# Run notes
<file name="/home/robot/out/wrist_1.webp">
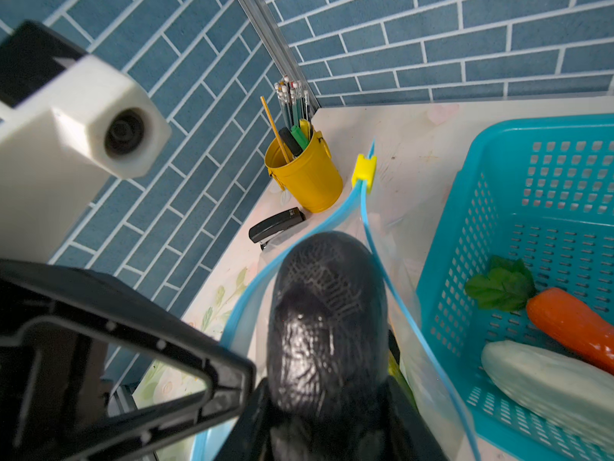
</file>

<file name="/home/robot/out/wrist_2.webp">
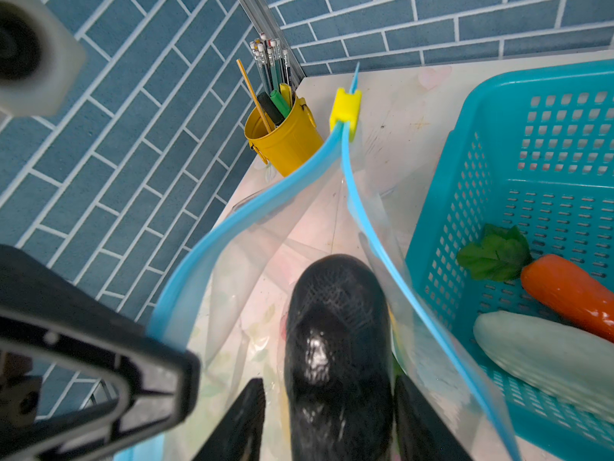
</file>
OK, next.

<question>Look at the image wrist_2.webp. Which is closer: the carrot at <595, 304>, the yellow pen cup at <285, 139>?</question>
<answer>carrot</answer>
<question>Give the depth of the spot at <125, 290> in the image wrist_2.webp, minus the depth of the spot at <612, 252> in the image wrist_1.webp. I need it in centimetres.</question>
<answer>27.6</answer>
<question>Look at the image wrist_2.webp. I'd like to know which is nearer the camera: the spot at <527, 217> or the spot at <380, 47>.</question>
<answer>spot at <527, 217></answer>
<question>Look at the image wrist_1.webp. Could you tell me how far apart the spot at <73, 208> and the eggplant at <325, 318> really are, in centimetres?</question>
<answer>11.0</answer>
